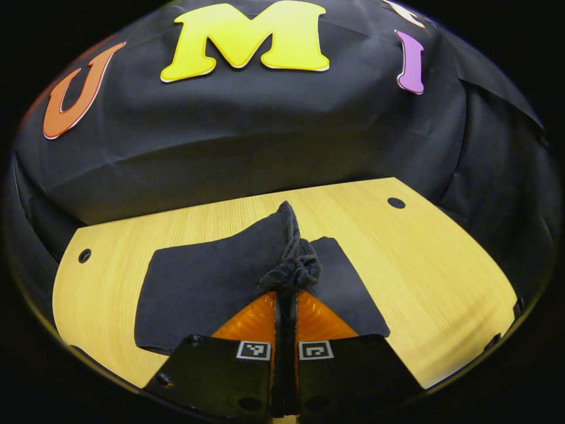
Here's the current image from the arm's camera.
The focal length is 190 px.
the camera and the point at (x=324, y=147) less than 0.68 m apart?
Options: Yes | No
Yes
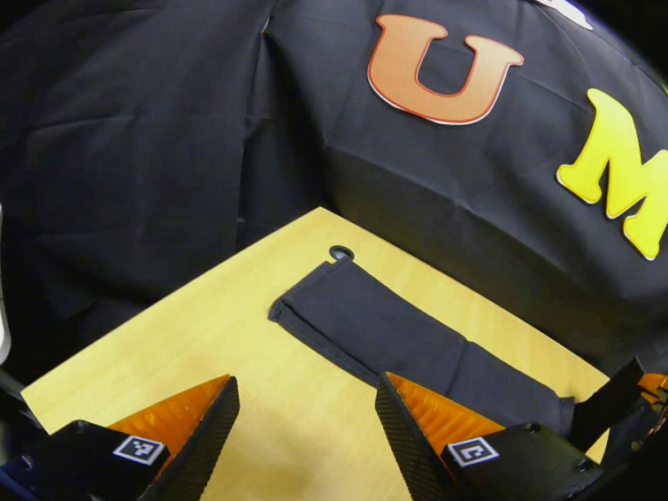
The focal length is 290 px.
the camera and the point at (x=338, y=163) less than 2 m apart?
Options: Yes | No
Yes
